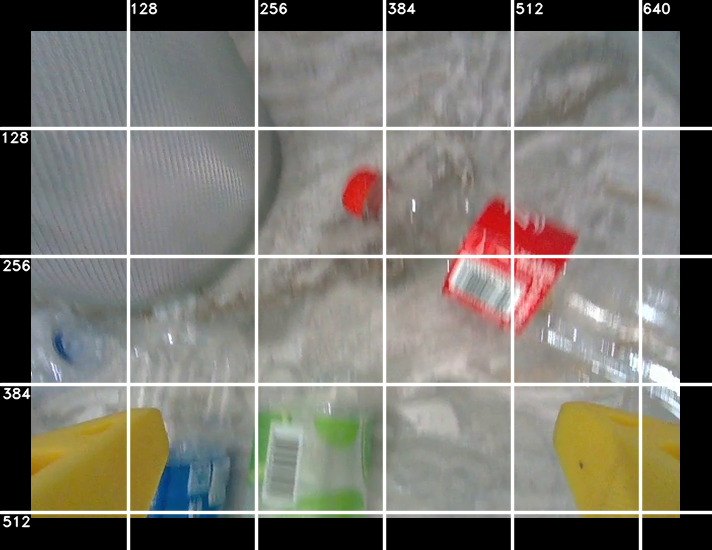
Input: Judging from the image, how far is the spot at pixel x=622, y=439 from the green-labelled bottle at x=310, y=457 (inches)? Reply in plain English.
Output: The distance is about 5.5 inches.
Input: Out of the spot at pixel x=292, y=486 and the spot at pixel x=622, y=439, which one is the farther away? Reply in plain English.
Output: My answer is the spot at pixel x=292, y=486.
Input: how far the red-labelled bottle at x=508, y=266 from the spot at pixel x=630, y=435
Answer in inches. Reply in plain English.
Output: It comes to 4.7 inches.
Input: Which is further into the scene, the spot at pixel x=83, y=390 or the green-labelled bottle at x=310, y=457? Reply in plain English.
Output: The spot at pixel x=83, y=390 is deeper.
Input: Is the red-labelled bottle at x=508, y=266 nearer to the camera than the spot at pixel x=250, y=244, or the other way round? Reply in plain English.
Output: The closer one is the red-labelled bottle at x=508, y=266.
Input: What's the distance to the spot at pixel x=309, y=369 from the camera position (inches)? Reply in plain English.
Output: Close to 9.9 inches.
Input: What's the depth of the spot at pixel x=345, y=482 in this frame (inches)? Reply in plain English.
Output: Close to 7.2 inches.
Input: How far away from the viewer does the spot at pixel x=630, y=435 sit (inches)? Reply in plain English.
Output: Around 2.9 inches.
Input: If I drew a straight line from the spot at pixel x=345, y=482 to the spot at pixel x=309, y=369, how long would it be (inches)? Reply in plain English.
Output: Roughly 3.3 inches in a straight line.
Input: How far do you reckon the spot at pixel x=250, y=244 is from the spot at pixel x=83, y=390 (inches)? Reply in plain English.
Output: About 6.3 inches, straight-line.
